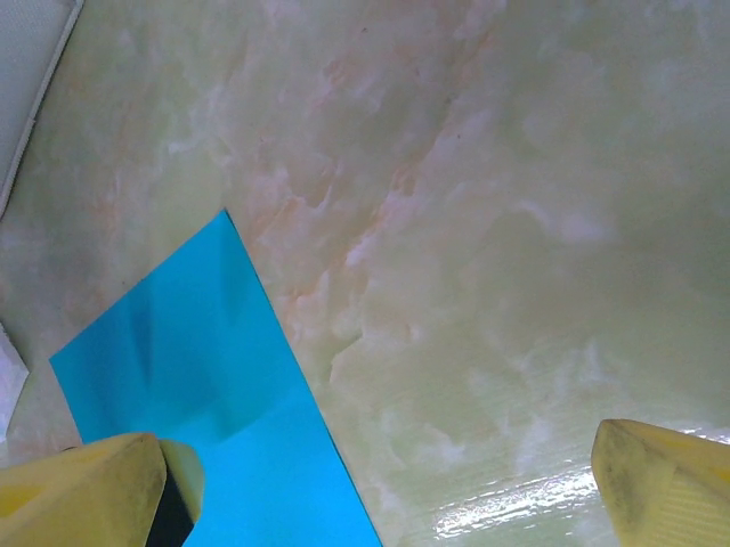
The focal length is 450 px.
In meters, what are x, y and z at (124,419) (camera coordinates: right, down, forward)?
(-0.143, 0.086, 0.258)

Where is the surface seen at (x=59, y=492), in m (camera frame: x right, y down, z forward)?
(-0.047, 0.034, 0.068)

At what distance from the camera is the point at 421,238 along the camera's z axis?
0.15 metres

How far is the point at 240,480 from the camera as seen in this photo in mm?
216

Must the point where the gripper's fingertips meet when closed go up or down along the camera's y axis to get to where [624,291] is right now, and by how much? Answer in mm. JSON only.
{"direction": "up", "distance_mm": 32}

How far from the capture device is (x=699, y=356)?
0.392 feet

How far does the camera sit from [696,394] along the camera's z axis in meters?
0.12

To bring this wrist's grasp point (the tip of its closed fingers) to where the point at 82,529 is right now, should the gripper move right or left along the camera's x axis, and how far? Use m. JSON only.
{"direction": "left", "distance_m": 0.048}

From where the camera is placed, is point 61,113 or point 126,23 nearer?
point 126,23

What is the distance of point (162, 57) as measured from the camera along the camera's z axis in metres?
0.21

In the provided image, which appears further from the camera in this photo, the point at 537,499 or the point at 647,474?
the point at 537,499

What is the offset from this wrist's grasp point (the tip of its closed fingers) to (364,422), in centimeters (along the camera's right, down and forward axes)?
(-0.3, 2.2, 8.3)

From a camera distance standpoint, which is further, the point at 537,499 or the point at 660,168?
the point at 537,499

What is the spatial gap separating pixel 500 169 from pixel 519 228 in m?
0.02

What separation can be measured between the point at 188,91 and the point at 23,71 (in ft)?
0.36

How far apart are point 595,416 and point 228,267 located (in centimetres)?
15.6

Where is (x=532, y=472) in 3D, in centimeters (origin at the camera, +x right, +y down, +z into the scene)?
(5.4, 6.6, 14.6)

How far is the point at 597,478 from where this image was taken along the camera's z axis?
0.09 m

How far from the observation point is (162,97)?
0.685 ft

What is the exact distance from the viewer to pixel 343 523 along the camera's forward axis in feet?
0.62

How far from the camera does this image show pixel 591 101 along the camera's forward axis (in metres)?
0.12

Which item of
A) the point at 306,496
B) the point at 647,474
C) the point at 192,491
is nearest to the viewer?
the point at 647,474

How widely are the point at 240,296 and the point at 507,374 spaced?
119 millimetres

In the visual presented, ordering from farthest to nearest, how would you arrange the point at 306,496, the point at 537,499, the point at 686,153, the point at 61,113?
the point at 61,113 > the point at 306,496 > the point at 537,499 > the point at 686,153

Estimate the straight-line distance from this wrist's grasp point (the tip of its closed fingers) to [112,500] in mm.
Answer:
50

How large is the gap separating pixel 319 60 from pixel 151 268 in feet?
0.45

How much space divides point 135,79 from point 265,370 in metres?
0.16
